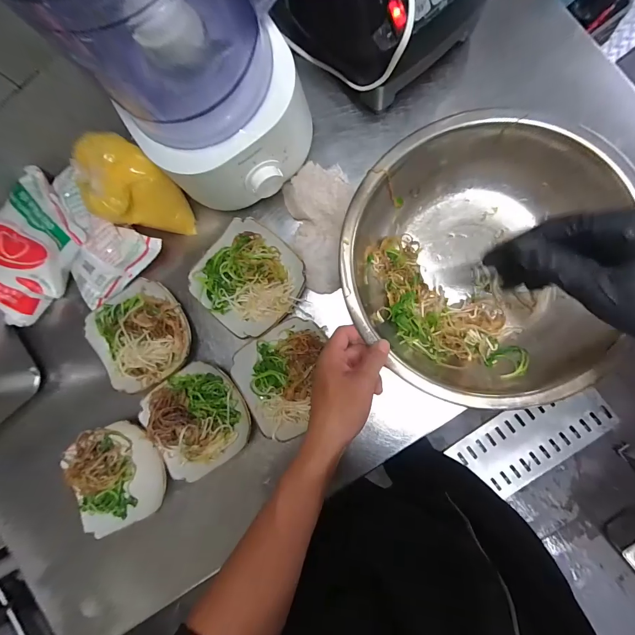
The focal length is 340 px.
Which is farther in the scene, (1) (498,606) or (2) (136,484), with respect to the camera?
(2) (136,484)

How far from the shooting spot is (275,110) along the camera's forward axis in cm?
36.0

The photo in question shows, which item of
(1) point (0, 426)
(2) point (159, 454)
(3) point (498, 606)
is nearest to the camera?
(3) point (498, 606)

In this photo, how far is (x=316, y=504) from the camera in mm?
311

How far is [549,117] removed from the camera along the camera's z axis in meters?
0.456

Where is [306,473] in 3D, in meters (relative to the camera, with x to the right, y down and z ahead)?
(-0.010, 0.140, 0.304)

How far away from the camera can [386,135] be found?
469 mm

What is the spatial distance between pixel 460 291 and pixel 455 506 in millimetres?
306

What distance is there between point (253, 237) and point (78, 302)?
0.971 ft

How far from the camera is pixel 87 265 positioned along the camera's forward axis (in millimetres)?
457

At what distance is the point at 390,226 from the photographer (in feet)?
1.454

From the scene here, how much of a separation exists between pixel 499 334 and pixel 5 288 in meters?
0.695

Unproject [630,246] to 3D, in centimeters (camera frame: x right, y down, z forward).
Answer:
(18.1, -4.1, 19.5)

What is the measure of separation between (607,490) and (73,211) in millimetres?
1640

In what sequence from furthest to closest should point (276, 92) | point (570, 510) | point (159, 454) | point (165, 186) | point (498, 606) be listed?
1. point (570, 510)
2. point (159, 454)
3. point (165, 186)
4. point (276, 92)
5. point (498, 606)

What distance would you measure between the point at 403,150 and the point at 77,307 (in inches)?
20.18

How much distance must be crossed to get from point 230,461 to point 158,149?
15.79 inches

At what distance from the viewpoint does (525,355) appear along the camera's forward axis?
1.343ft

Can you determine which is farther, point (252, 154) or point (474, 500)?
point (474, 500)

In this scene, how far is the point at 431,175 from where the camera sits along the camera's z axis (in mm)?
429

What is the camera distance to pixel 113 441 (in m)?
0.486

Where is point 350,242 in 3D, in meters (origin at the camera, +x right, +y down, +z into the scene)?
(0.037, -0.084, 0.380)

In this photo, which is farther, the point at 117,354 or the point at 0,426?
the point at 0,426
